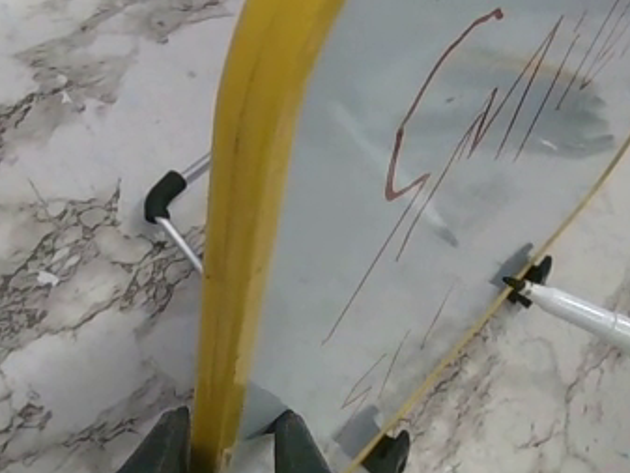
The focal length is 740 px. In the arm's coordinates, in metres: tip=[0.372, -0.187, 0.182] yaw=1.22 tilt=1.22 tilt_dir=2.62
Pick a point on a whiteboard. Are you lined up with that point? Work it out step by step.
Whiteboard: at (404, 174)
Going straight down, the gripper lands at: (234, 430)
Error right in the image ≈ 0.005 m
Error up in the image ≈ 0.032 m
Image right, in the arm's axes = (cos(yaw), sin(yaw)) = (cos(1.22), sin(1.22)) = (0.344, 0.939)
Image up, in the arm's axes = (-sin(yaw), cos(yaw)) = (-0.939, 0.344)
Move = error right × image right + error up × image up = 0.005 × (0.344, 0.939) + 0.032 × (-0.939, 0.344) = (-0.028, 0.016) m
Goal = tip + move = (0.372, -0.187) + (-0.028, 0.016) = (0.344, -0.171) m
Length of the move = √((-0.028)² + 0.016²) = 0.032 m
Lined up (within 0.02 m)? 0.032 ≥ 0.02, so no
